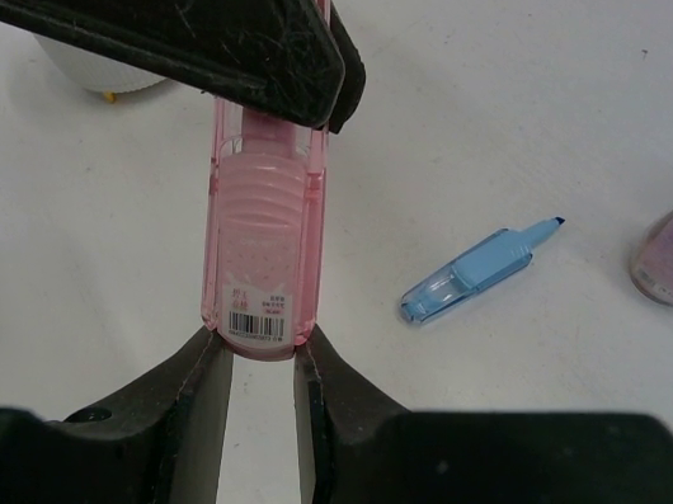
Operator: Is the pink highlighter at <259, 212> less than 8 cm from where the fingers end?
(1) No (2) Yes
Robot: (2)
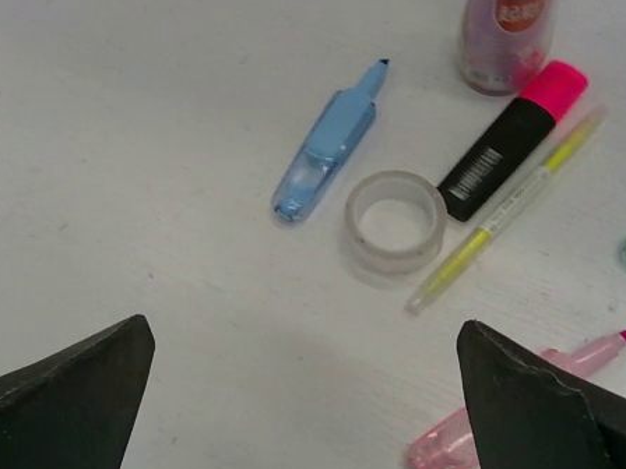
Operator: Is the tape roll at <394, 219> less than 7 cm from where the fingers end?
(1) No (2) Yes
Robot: (1)
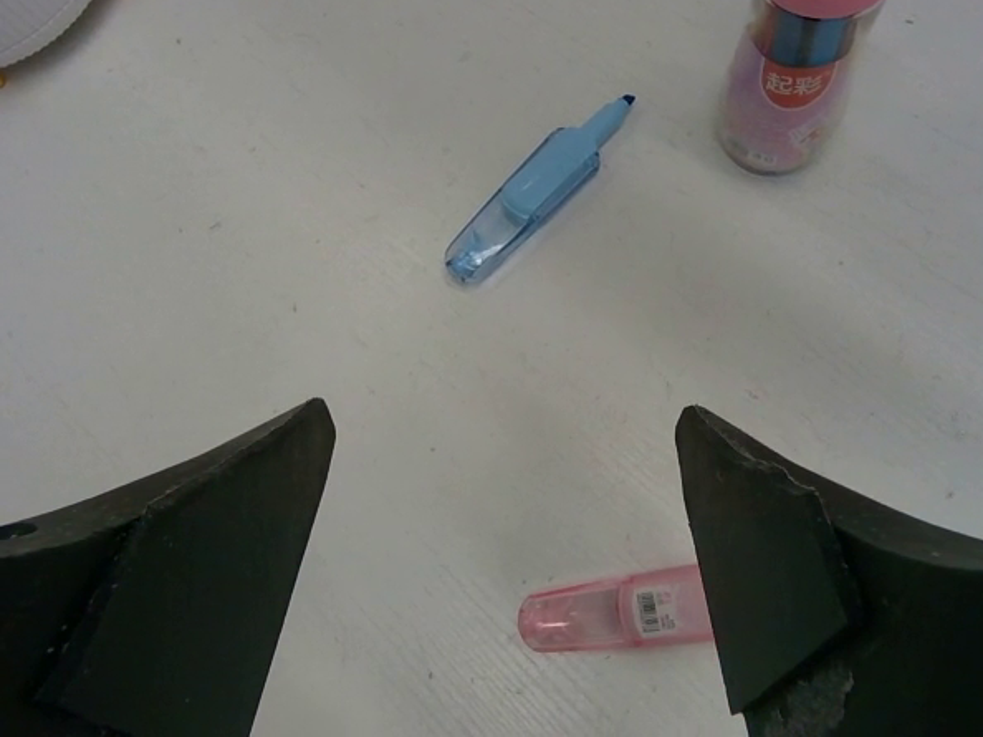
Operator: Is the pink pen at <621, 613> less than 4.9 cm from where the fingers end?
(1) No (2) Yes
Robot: (1)
